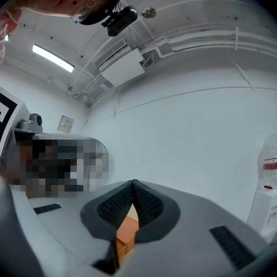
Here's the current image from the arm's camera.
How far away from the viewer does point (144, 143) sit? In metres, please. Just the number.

1.183

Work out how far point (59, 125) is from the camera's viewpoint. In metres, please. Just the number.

1.936

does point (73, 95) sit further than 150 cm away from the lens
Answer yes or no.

Yes

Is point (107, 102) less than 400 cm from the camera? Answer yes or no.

Yes

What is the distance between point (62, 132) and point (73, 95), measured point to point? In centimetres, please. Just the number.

134.0

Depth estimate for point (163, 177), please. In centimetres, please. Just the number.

90.6

